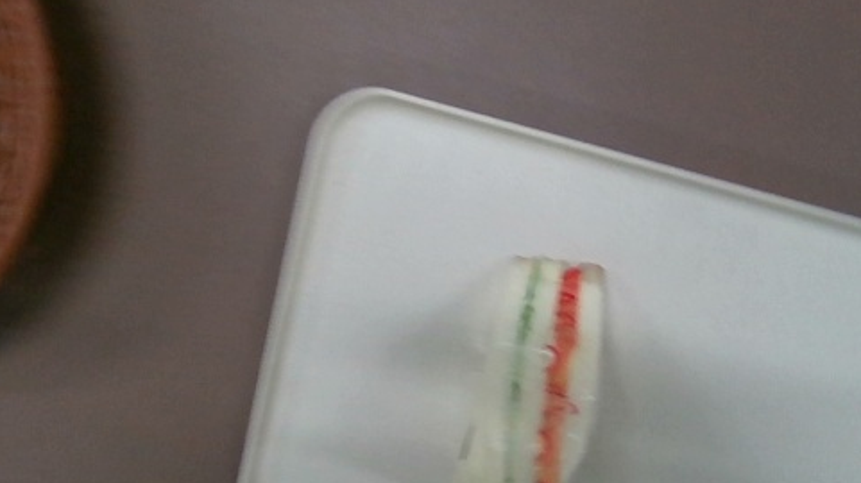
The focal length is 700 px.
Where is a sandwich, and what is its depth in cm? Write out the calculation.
Position in the image: (532, 401)
Edge pixels: (476, 390), (594, 412)
Size in the image = sqrt((594 - 476)^2 + (412 - 390)^2) = 120 px
Physical size: about 5.6 cm
Distance = focal length * physical size / size in the image = 700 * 5.6 / 120 = 32.7 cm
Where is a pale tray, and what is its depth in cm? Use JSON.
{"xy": [775, 322], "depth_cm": 36.0}
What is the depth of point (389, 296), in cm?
37.4
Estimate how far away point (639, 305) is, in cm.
36.4
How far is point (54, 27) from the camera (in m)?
0.360
